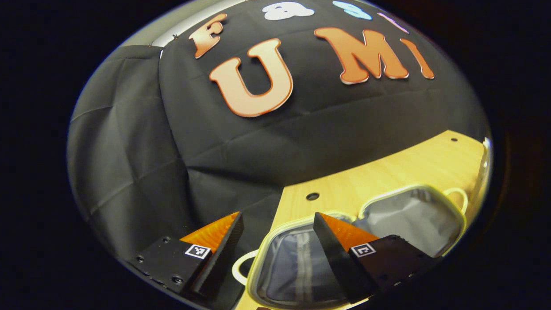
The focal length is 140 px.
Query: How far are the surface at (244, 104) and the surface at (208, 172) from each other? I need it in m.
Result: About 0.438 m
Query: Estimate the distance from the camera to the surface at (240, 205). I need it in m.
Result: About 0.686 m
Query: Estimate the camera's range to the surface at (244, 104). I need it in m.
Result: About 0.515 m
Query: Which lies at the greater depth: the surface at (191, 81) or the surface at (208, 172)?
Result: The surface at (208, 172)
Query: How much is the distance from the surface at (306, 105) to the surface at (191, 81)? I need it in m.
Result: About 0.545 m
